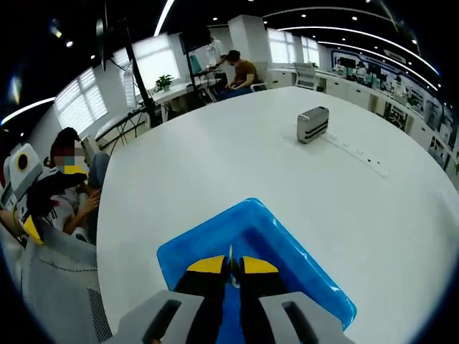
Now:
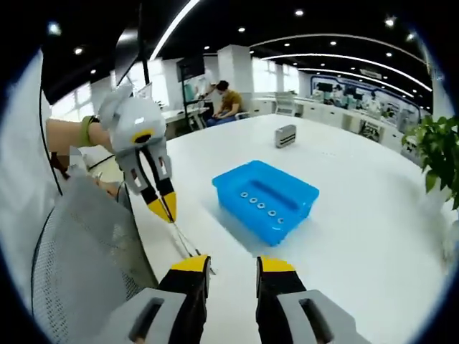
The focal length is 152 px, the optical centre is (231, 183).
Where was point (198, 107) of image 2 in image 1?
[208, 78]
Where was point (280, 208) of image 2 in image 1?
hidden
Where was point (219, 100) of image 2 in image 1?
[233, 71]
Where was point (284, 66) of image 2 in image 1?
[302, 38]
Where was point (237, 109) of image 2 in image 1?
[252, 79]
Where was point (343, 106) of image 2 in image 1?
[366, 84]
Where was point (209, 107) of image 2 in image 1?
[221, 79]
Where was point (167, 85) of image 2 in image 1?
[176, 58]
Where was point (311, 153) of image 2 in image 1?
[350, 157]
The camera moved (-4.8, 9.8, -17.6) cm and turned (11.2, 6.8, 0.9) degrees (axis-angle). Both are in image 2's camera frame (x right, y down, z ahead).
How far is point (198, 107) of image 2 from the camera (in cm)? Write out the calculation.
Match in image 1: (208, 78)
Lens distortion: too large to triangulate
Depth ~ 214.8 cm
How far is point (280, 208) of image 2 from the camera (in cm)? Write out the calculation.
Match in image 1: hidden, so can't triangulate
Depth ~ 27.0 cm
